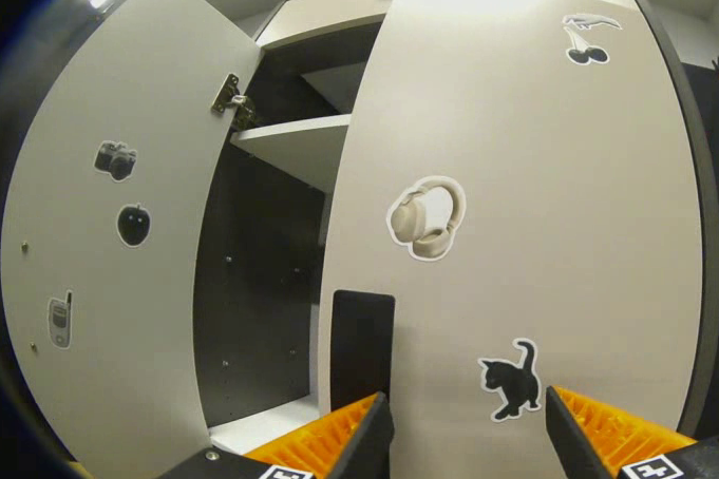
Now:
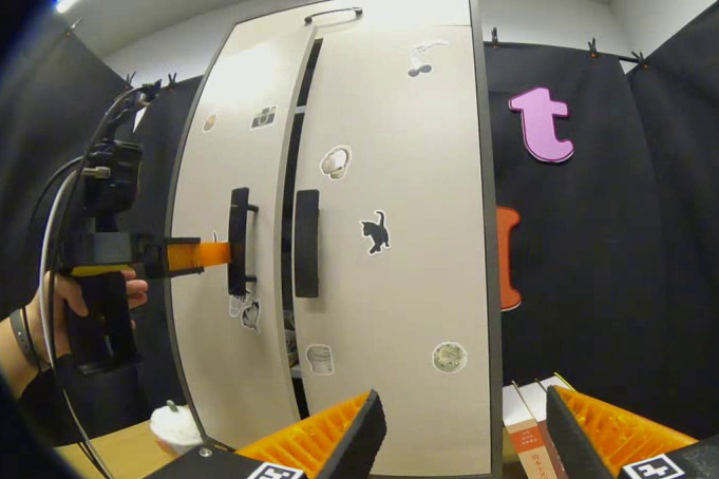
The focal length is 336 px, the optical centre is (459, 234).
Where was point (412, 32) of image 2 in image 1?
[555, 1]
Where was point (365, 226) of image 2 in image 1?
[491, 361]
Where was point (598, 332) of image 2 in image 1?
[713, 419]
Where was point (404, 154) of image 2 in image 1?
[579, 215]
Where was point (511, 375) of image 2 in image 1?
hidden
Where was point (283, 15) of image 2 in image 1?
out of view
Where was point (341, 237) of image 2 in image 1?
[438, 378]
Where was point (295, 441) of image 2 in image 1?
on the gripper
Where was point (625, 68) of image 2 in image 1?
out of view
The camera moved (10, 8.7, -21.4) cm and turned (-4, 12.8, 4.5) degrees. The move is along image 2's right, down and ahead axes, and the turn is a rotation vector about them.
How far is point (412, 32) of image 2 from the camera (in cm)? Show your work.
Same point in image 1: (555, 1)
Lens distortion: too large to triangulate
Depth: about 47.0 cm
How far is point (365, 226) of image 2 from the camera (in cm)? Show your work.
Same point in image 1: (491, 361)
Lens distortion: too large to triangulate
Depth: about 41.4 cm
